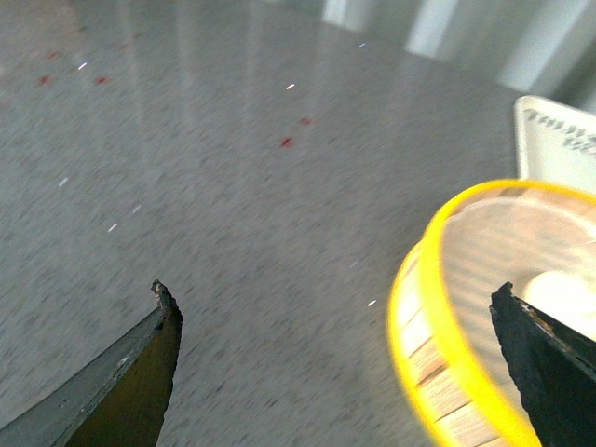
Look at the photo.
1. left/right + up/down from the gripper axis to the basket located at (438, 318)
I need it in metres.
0.065 metres to the right, then 0.073 metres down
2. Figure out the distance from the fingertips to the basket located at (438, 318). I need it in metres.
0.119 metres
